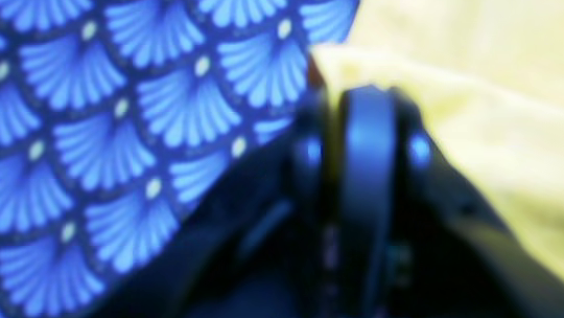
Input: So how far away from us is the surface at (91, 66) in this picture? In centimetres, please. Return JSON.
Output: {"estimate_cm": 18.2}
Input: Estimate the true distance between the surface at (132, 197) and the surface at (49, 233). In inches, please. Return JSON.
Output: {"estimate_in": 1.0}
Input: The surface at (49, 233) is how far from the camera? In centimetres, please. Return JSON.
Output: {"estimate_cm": 17.7}
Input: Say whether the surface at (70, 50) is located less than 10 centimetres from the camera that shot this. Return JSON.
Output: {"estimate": false}
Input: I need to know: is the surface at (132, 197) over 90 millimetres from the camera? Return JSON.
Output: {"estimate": true}
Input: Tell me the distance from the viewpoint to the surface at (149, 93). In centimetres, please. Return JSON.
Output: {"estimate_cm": 17.8}
